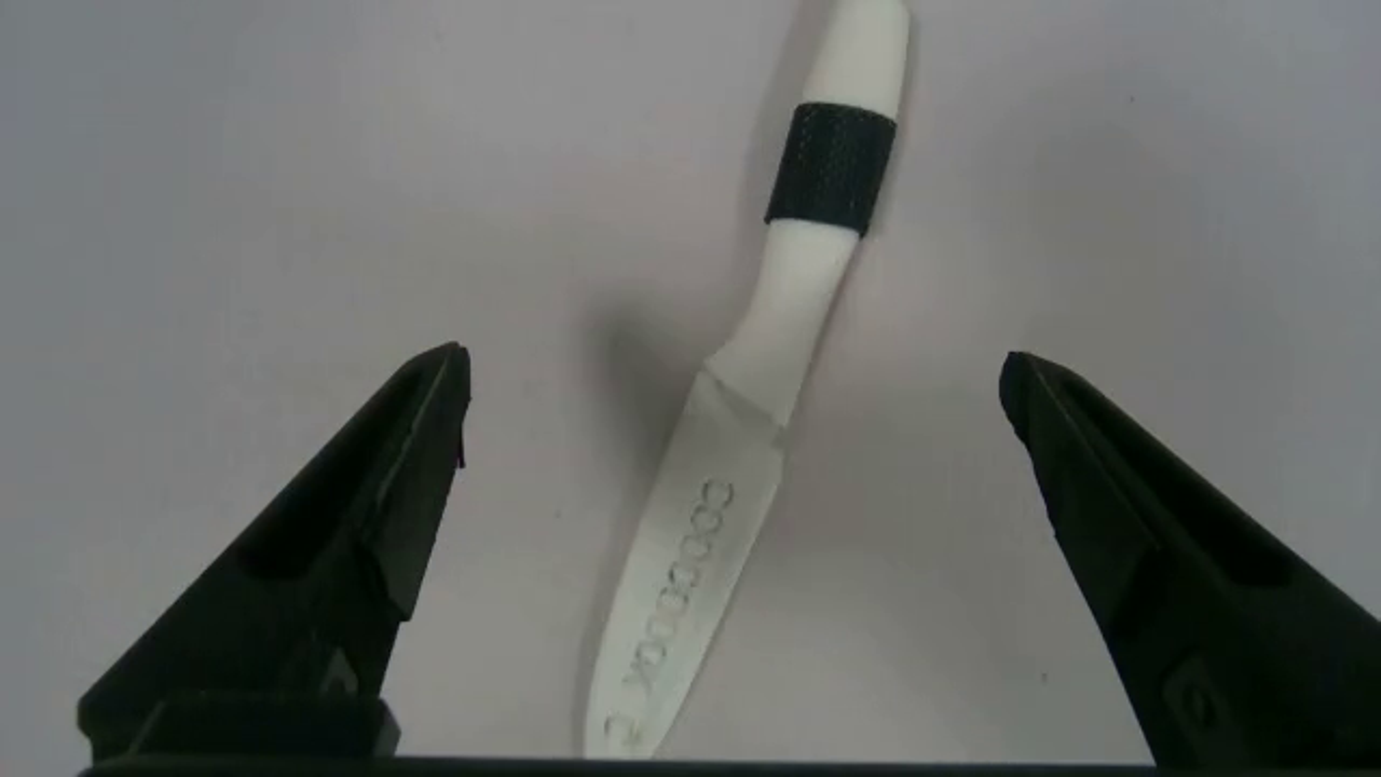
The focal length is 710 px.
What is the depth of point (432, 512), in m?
0.10
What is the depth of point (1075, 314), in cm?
17.3
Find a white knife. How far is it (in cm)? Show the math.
Location: (721, 465)
Opposite edges: (706, 364), (796, 399)
Size in pixels = sqrt((796 - 706)^2 + (399 - 364)^2) = 97 px
True size: about 2.4 cm
Distance = focal length * true size / size in pixels = 710 * 2.4 / 97 = 17.6 cm
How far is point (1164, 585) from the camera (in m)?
0.08
